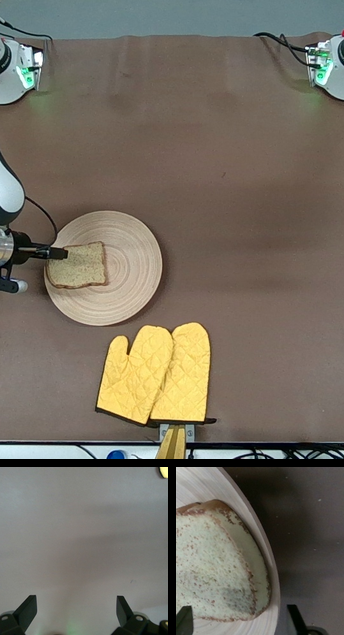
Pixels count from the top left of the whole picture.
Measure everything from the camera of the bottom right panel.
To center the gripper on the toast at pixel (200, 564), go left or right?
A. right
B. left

B.

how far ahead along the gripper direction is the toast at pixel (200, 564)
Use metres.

0.011 m

